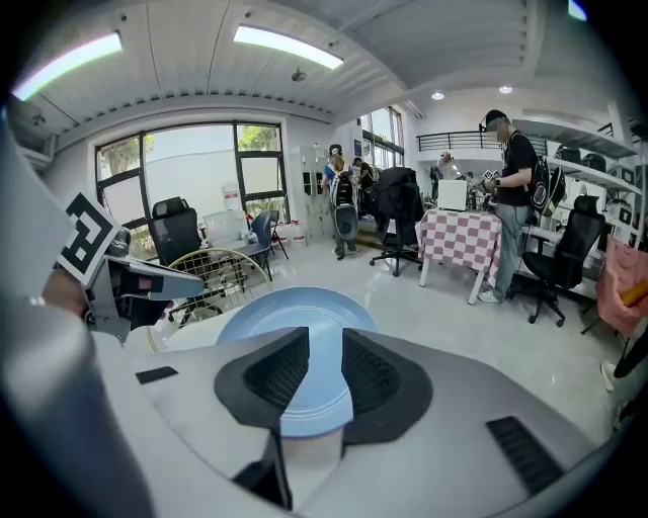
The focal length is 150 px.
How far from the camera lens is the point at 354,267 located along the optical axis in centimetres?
190.4

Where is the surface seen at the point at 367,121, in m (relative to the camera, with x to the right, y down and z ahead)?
(1.210, -4.015, 3.673)

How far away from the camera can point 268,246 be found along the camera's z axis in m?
1.610

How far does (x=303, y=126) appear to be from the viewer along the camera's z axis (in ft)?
8.403

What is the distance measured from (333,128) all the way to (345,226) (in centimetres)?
262.6

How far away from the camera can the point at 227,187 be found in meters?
1.905

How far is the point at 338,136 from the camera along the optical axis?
10.139 ft

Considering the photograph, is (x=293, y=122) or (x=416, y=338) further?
(x=293, y=122)

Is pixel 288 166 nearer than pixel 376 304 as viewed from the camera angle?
No

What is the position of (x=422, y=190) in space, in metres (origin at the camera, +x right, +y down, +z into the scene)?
(3.737, -2.537, 5.167)

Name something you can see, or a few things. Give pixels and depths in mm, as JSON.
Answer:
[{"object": "plate", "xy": [295, 310], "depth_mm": 295}, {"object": "checkered table", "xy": [461, 234], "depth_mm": 978}]

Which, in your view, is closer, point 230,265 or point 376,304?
point 376,304

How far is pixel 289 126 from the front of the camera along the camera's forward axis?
241.0 cm

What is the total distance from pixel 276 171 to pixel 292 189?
565 mm

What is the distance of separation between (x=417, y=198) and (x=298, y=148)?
213.7 cm

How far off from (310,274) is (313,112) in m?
3.241

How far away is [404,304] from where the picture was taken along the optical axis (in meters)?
1.209

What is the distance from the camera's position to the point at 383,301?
1.277 meters
